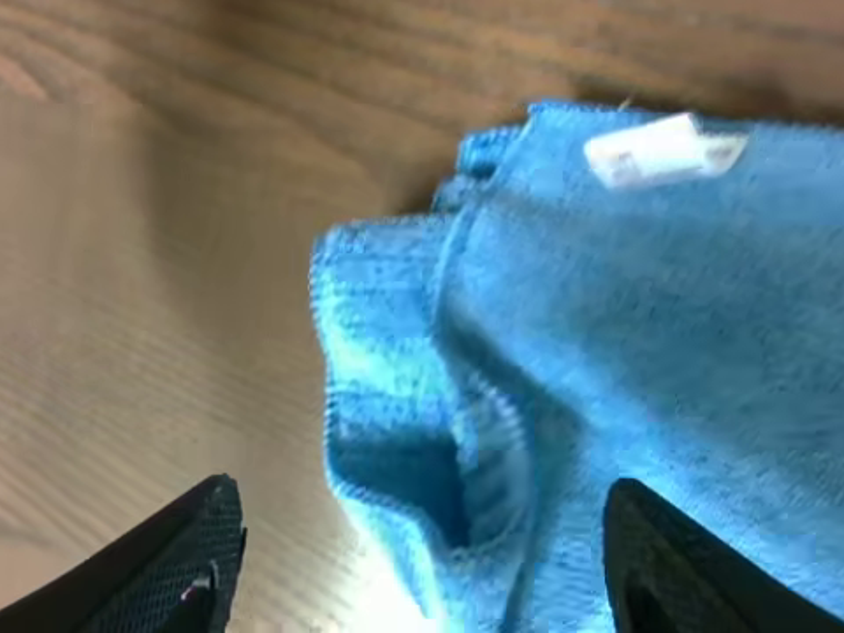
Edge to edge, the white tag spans 13 millimetres.
